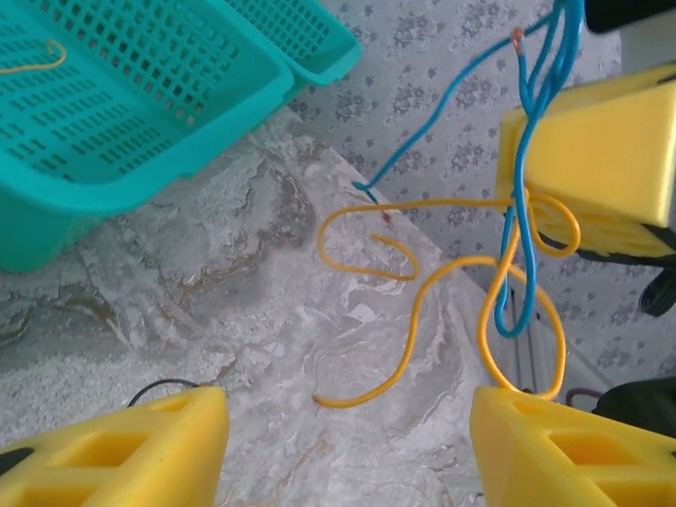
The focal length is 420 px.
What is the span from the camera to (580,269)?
0.615m

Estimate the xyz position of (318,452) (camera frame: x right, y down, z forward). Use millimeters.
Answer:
(-16, 127, 263)

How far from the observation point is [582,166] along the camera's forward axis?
10.0 cm

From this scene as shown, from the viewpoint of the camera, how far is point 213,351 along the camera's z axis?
10.26 inches

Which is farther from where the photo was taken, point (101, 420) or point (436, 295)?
point (436, 295)

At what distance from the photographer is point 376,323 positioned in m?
0.382

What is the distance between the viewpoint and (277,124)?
1.633 ft

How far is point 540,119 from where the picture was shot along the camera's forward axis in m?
0.102

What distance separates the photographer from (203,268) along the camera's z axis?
0.295 m

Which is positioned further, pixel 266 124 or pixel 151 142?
pixel 266 124

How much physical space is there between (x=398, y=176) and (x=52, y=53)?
0.441m

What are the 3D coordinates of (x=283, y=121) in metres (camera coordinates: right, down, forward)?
(-0.073, -0.163, 0.510)

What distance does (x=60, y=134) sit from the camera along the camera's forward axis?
0.925 feet

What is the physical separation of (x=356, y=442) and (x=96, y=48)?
371 mm

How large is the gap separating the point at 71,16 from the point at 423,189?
0.462 m

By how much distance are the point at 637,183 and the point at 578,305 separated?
0.626 m
